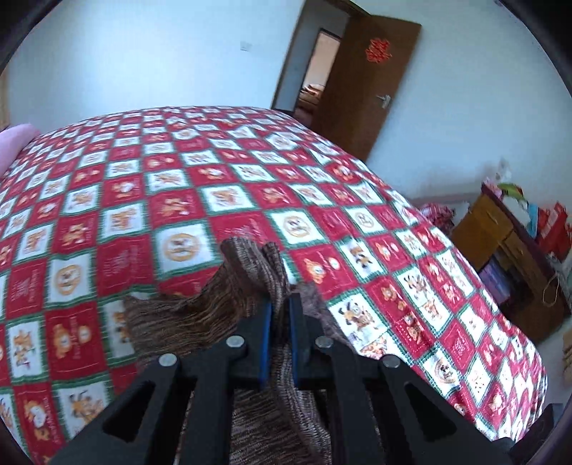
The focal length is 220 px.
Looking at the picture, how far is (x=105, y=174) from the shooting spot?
1.162 ft

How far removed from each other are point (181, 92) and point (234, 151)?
1.485 m

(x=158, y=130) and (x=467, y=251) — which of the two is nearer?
(x=158, y=130)

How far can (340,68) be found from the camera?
1.961 metres

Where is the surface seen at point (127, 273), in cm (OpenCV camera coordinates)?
(-20.0, 3.9, 23.6)

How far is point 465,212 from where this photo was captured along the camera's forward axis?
1370 mm

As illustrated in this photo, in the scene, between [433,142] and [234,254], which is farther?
[433,142]

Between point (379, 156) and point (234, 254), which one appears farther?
point (379, 156)

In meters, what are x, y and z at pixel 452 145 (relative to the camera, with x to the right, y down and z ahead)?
(1.504, -0.857, 1.311)

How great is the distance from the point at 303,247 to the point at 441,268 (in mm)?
358

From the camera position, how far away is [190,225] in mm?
315

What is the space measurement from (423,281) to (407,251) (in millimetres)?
82

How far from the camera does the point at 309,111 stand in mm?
3769

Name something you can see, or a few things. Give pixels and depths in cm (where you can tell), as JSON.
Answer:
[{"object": "red checked bedspread", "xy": [172, 186], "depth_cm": 37.4}, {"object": "brown knit", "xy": [229, 315]}]

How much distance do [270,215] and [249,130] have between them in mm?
469

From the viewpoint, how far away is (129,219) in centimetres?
29.6

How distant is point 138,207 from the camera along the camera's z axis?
319mm

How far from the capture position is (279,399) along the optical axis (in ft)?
0.305
